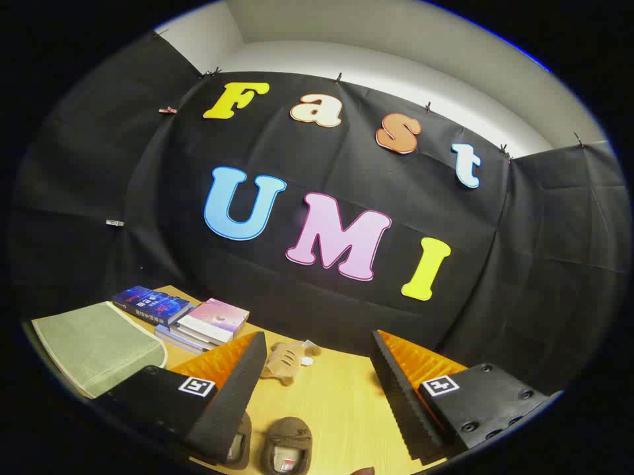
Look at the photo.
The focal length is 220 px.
(1) Tell me whether the wooden table seen at <343, 402> is closer to the camera than the spot at <203, 247>. Format: JSON
Solution: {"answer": true}
(2) Quick one: depth of the spot at <166, 161>? In centimetres, please. Format: JSON
Solution: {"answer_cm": 89}
(3) Is the spot at <425, 143> less than 50 centimetres away from where the picture was taken? Format: JSON
Solution: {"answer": false}
(4) distance camera the spot at <487, 264>
In centimetres, please. Format: JSON
Solution: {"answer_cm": 80}
